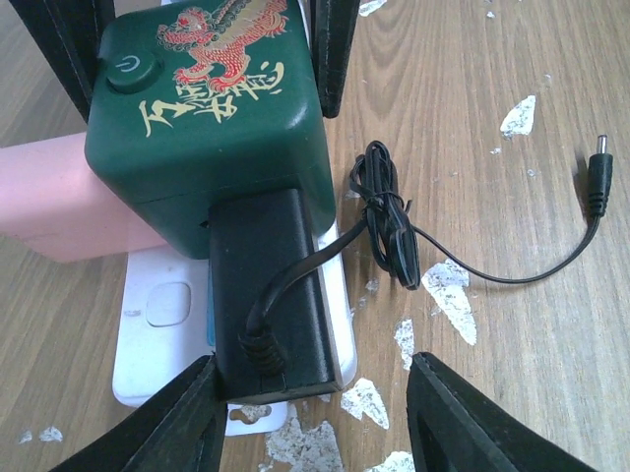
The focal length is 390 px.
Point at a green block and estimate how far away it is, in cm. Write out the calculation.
Location: (207, 118)
Edge pixels: (86, 150), (319, 105)
Size in the image = √((319 - 86)² + (150 - 105)²) = 237 px
Actual size ≈ 5.4 cm
Distance from the camera = focal length × actual size / size in the image = 390 × 5.4 / 237 = 8.9 cm
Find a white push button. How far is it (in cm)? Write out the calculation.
Location: (169, 299)
Edge pixels: (168, 283), (168, 325)
Size in the image = 325 - 283 = 42 px
Actual size ≈ 1.5 cm
Distance from the camera = focal length × actual size / size in the image = 390 × 1.5 / 42 = 13.9 cm
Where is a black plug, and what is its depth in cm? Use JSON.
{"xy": [600, 162], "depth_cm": 15.7}
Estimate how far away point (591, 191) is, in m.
0.16
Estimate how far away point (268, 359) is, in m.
0.08
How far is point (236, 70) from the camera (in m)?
0.09
